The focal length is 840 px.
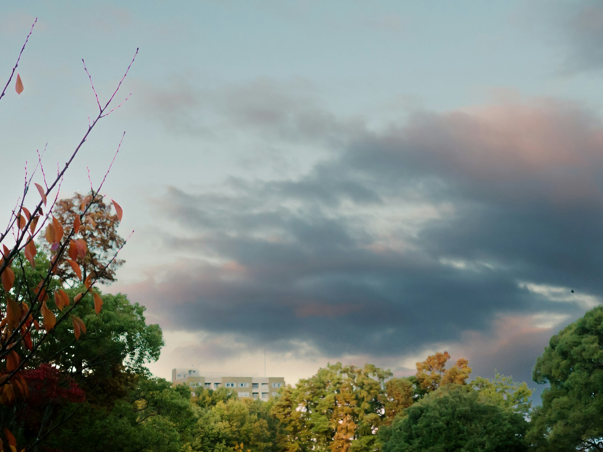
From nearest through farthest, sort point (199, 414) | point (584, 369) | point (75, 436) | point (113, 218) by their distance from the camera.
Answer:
1. point (75, 436)
2. point (113, 218)
3. point (584, 369)
4. point (199, 414)

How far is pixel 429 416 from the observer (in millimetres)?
51581

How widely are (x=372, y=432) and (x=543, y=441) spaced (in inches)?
628

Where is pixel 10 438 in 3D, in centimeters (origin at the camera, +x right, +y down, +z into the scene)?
(-118, 86, 354)

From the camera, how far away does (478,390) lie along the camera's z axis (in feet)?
189

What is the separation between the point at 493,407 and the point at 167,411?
78.8 ft

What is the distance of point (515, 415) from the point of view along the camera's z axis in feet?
172

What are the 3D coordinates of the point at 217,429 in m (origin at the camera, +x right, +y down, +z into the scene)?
(-5.61, 13.78, 57.95)

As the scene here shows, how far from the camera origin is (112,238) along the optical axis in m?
33.6

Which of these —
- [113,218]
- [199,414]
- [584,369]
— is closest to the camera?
[113,218]

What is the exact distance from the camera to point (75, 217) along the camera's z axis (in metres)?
3.26

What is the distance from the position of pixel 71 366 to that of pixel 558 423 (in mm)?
32741

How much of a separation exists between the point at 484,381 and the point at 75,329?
201 ft

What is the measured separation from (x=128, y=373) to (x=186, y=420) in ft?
24.1

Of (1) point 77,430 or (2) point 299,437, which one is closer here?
(1) point 77,430

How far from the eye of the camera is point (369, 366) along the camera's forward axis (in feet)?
215

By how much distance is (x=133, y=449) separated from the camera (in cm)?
2372

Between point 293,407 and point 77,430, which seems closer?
point 77,430

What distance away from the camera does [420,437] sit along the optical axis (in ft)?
169

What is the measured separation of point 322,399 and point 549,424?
68.3ft

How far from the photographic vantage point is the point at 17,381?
382cm

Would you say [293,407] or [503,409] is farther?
[293,407]

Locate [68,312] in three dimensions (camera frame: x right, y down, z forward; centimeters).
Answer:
(-76, 28, 282)
